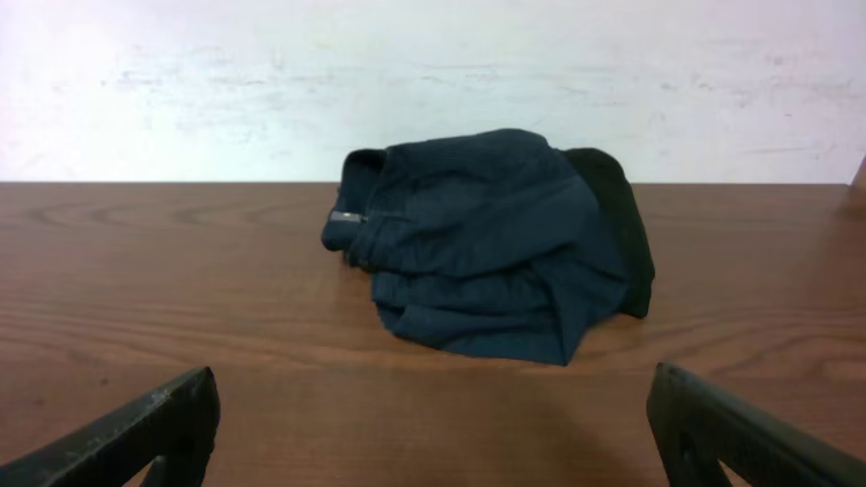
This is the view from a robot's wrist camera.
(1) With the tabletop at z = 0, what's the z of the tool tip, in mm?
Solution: ~172 mm
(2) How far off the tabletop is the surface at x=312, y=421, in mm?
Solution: ~0 mm
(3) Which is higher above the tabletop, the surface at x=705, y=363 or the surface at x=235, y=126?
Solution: the surface at x=235, y=126
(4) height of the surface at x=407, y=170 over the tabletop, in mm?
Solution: ~70 mm
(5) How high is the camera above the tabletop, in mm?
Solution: ~251 mm
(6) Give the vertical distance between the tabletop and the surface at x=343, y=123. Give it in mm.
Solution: ~86 mm
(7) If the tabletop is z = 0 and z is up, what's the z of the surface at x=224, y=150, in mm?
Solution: ~48 mm
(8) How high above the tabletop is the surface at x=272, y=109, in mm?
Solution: ~105 mm
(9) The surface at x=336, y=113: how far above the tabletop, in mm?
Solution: ~99 mm
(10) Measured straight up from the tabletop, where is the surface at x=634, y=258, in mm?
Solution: ~47 mm
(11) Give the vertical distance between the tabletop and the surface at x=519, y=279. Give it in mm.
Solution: ~37 mm
